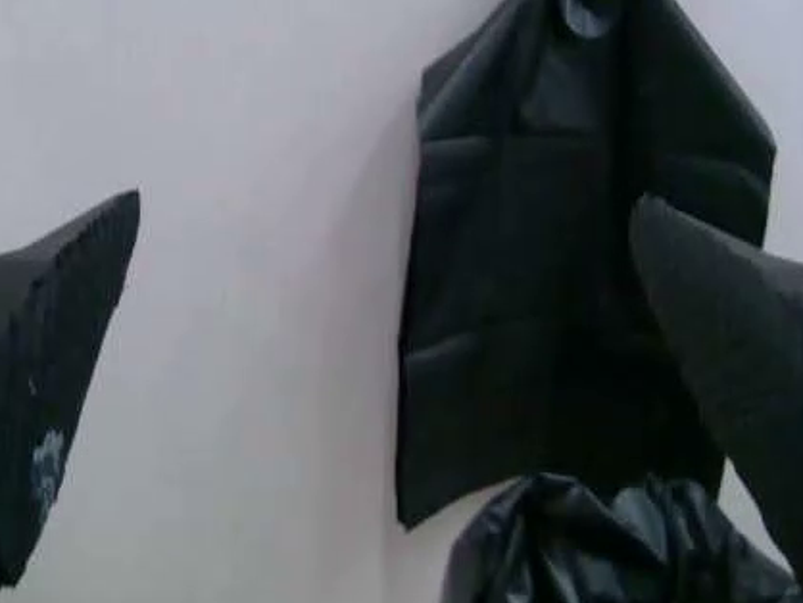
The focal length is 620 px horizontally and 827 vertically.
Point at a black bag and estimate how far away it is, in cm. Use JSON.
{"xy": [586, 100], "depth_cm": 50.2}
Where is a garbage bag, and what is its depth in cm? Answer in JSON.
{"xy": [650, 546], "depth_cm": 38.9}
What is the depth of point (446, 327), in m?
0.49
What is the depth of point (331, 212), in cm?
51.5
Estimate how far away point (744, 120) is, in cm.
47.4
